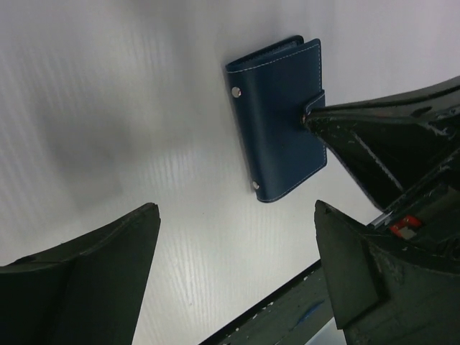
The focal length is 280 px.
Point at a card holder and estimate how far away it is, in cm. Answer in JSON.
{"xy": [275, 83], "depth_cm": 18.2}
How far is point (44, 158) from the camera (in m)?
0.132
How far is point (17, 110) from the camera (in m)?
0.120
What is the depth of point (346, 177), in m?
0.312
